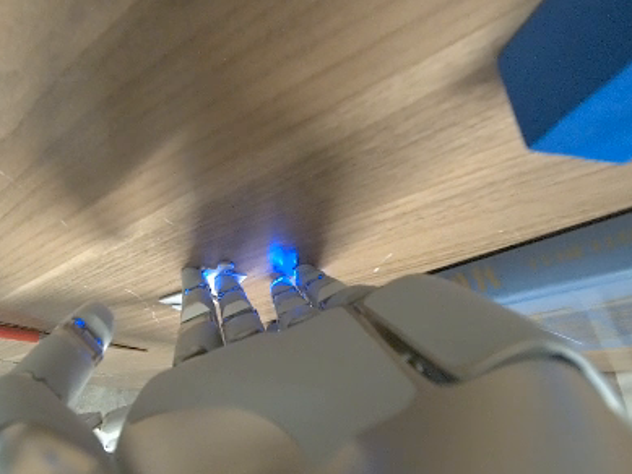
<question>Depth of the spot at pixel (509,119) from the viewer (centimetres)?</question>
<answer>10.3 cm</answer>
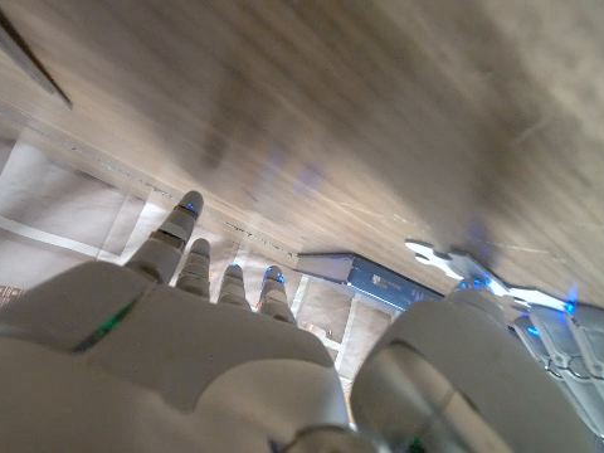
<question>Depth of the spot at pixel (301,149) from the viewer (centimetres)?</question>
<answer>9.6 cm</answer>
